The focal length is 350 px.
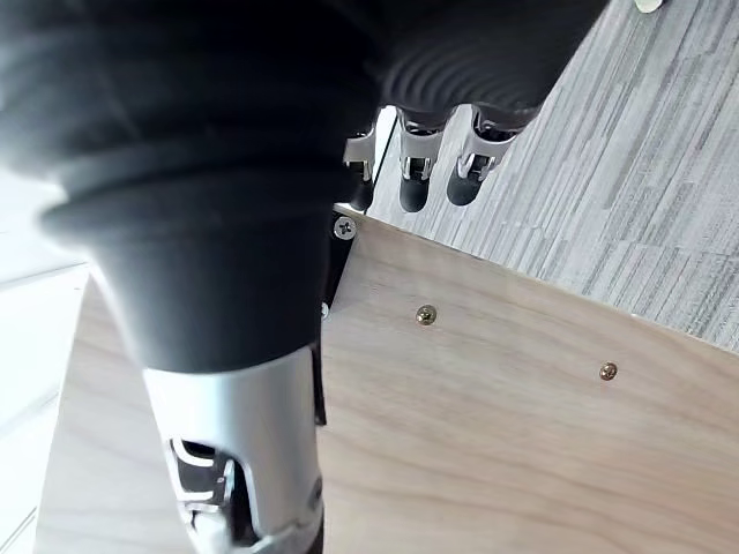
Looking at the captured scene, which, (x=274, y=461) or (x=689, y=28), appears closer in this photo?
(x=274, y=461)

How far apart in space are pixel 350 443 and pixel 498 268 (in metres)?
0.112

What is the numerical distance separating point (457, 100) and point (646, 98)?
1.216 m

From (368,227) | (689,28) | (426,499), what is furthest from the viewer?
(689,28)

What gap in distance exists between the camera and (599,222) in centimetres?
96.7

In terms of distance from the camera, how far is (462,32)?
0.063m

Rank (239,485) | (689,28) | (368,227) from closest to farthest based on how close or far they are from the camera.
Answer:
(239,485) → (368,227) → (689,28)

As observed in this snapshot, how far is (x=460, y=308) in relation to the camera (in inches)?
6.58

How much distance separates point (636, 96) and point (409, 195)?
1172mm

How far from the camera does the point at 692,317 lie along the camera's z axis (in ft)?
2.329

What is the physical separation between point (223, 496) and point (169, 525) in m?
0.160

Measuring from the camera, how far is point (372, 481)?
176 millimetres

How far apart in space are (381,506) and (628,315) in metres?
0.162

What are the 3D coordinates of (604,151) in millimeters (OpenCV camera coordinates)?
(719, -408, 1006)

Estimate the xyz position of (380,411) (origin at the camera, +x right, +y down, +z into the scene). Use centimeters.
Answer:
(1.0, 5.9, 16.9)

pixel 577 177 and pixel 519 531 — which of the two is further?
pixel 577 177

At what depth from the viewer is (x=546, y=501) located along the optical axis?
196 millimetres

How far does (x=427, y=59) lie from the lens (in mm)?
69

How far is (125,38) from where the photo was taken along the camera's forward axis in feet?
0.134

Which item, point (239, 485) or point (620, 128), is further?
point (620, 128)

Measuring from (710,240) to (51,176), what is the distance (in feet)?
3.352

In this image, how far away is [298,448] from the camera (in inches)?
2.58

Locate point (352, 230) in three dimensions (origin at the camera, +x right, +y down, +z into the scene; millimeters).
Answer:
(-3, -26, 151)
